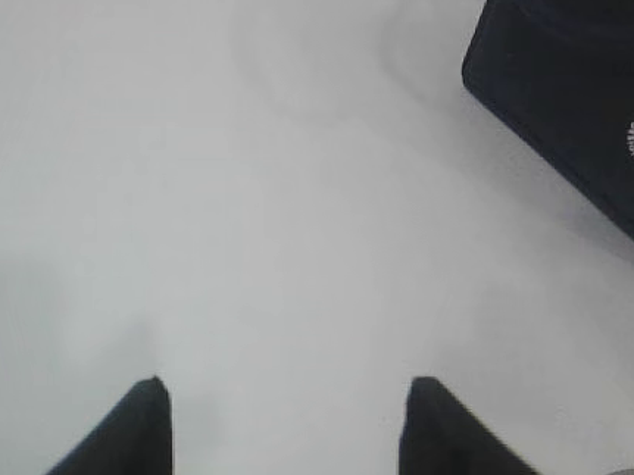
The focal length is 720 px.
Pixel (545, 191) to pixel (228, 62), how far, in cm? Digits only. 23.8
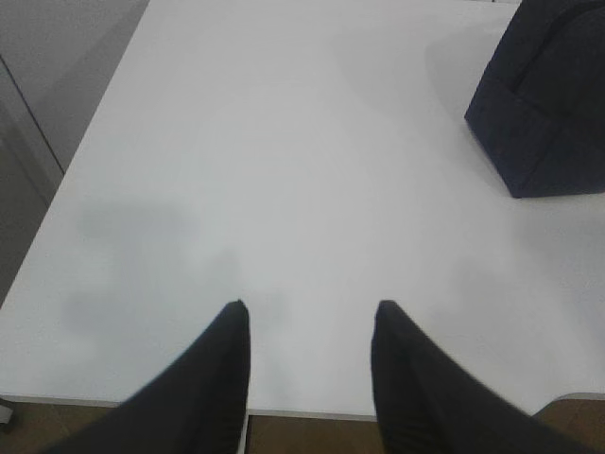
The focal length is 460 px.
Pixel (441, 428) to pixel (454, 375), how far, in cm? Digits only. 1.8
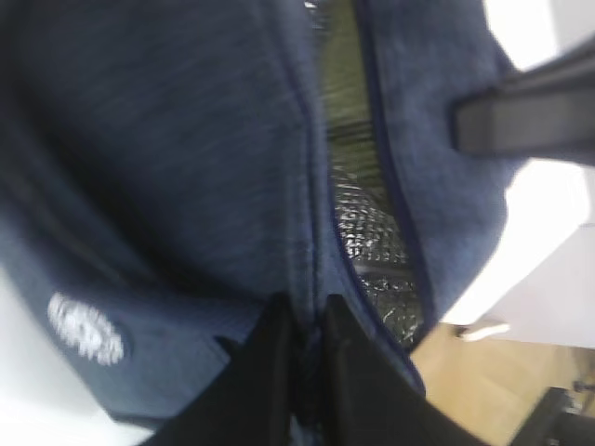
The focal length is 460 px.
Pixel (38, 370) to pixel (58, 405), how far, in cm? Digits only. 2.0
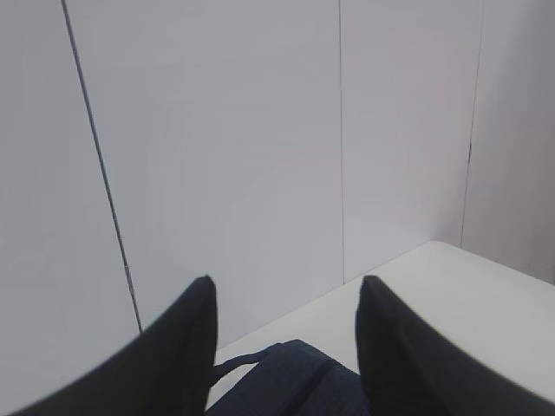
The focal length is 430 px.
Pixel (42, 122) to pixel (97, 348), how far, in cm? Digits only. 26.8
